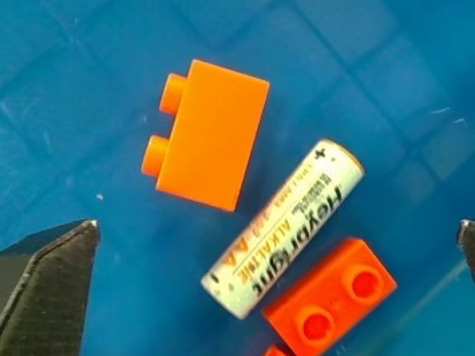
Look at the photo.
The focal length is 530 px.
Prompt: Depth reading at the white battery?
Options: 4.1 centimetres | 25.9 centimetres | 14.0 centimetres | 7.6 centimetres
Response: 14.0 centimetres

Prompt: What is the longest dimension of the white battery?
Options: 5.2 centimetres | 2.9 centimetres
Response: 5.2 centimetres

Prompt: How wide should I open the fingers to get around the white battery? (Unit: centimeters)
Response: 1.5 centimetres

